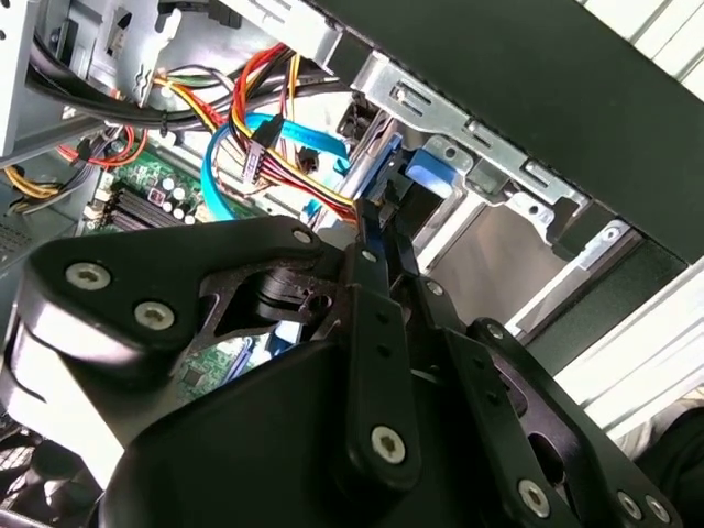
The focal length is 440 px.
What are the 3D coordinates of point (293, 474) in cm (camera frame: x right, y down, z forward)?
(-0.8, 3.1, 6.2)

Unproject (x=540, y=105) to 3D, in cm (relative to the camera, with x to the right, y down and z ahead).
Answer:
(5.2, -4.3, 11.9)

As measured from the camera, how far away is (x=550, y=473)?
0.315 ft

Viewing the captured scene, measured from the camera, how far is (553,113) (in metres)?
0.120

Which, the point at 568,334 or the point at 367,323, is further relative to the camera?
the point at 568,334

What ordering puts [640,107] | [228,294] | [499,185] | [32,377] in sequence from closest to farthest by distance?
[32,377] → [228,294] → [640,107] → [499,185]

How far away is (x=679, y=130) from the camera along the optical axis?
4.68 inches

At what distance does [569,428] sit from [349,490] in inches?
2.33

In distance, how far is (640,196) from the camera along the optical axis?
0.422ft

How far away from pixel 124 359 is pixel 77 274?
1.7 cm

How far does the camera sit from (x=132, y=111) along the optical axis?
240 mm

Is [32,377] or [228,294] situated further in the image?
[228,294]

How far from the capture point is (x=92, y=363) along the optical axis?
66 mm

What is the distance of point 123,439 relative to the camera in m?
0.063

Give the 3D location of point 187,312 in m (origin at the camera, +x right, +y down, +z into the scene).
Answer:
(-0.027, 0.009, 0.073)

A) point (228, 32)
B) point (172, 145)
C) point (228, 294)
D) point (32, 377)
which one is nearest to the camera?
point (32, 377)

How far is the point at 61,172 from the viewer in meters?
0.324

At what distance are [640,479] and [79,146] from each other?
12.20 inches

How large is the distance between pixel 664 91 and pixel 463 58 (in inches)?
2.14

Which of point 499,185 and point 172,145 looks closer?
point 499,185

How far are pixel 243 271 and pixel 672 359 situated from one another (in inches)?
15.95

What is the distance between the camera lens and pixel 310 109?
0.919 feet

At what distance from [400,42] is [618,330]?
1.127 feet
